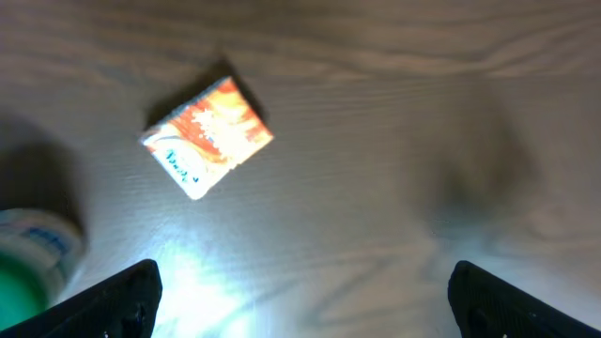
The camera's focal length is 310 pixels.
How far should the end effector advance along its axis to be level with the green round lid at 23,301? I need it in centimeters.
I'd say 2.5 centimeters.
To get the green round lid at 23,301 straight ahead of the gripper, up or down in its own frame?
Shift down.
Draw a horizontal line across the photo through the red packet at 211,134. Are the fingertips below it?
Yes.
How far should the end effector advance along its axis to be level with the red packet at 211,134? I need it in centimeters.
I'd say 12.6 centimeters.
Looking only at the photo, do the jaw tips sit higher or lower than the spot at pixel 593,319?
In the photo, the jaw tips appear higher than the spot at pixel 593,319.
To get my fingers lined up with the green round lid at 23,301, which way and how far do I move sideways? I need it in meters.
0.125 meters to the left or so.
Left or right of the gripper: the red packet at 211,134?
I'd say left.
